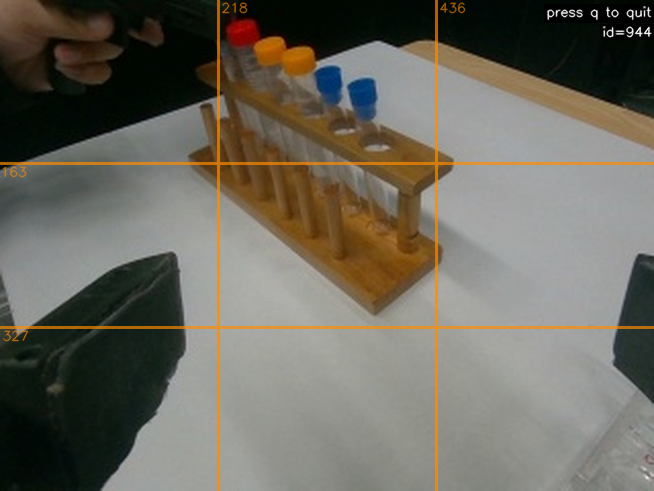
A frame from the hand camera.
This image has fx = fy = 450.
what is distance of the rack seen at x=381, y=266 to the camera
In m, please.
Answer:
It's 0.291 m away.
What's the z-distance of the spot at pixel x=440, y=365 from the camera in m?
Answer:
Looks like 0.252 m.
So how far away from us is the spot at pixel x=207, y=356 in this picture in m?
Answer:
The camera is 0.272 m from the spot at pixel x=207, y=356.
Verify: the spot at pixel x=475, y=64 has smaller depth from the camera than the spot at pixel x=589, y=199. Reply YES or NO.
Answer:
NO.
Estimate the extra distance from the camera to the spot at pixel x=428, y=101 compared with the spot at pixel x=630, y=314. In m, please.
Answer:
Around 0.404 m, I think.
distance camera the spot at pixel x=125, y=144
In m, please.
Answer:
The camera is 0.471 m from the spot at pixel x=125, y=144.
